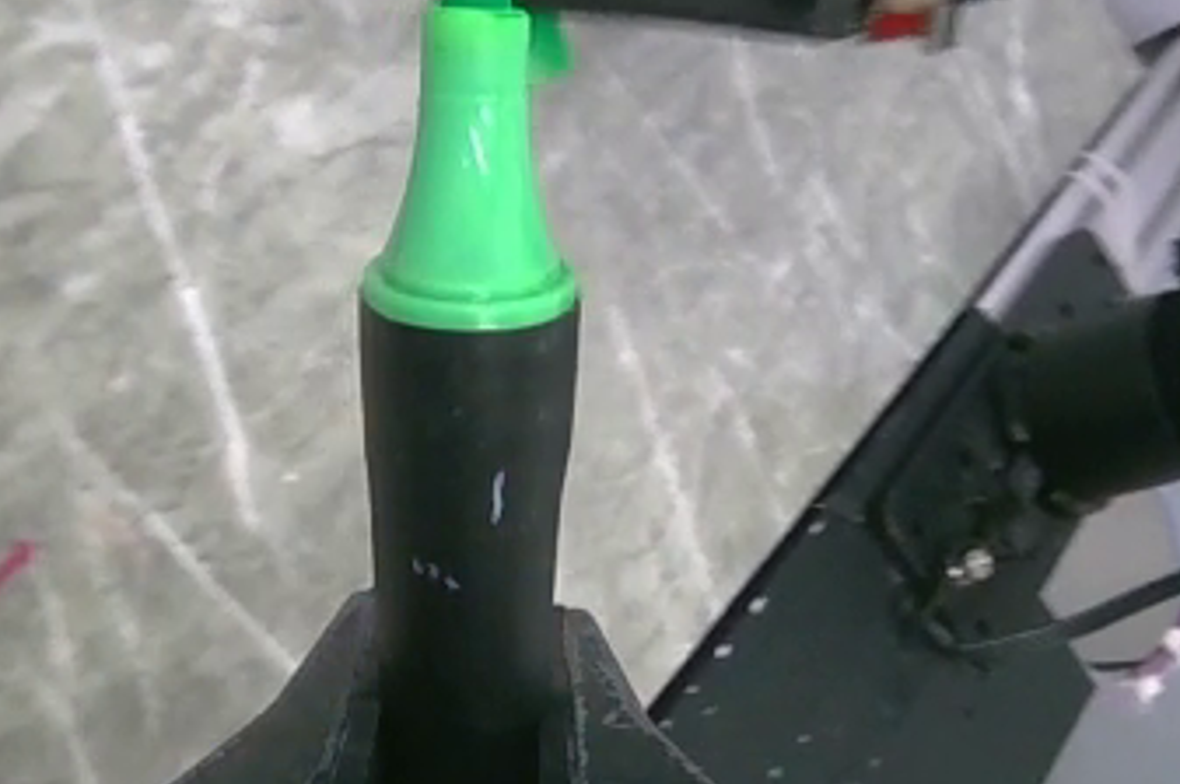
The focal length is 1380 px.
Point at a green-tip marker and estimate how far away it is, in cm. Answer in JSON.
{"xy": [470, 288], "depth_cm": 9.7}
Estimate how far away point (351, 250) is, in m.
0.345
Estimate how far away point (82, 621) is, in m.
0.282
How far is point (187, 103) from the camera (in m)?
0.327
